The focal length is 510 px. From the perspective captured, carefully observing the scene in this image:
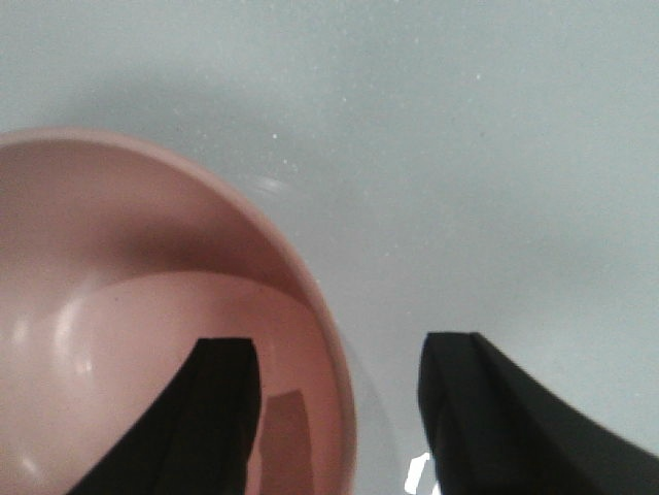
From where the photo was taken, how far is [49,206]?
0.465 ft

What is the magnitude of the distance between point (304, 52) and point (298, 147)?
0.030m

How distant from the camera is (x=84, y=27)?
167 millimetres

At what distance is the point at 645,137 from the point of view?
155mm

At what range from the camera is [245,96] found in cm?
16.6

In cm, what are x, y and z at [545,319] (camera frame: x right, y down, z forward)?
(6.9, 2.6, 16.1)

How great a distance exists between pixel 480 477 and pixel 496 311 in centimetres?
9.5

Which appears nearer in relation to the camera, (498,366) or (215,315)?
(498,366)

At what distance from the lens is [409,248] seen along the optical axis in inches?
6.43

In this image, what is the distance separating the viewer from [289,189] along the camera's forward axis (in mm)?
165

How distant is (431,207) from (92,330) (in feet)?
0.390

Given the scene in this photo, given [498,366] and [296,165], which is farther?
[296,165]

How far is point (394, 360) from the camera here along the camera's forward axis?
0.546 feet

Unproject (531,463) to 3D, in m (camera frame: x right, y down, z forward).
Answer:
(0.030, 0.034, 0.076)

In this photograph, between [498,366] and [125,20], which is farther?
[125,20]

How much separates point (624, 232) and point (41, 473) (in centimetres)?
19.3

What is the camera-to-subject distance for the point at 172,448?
3.13 inches

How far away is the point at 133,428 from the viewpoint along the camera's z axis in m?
0.084

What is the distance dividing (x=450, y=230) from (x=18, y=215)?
0.126m

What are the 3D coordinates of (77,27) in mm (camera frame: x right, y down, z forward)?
(-81, -68, 167)

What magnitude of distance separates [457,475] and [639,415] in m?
0.108
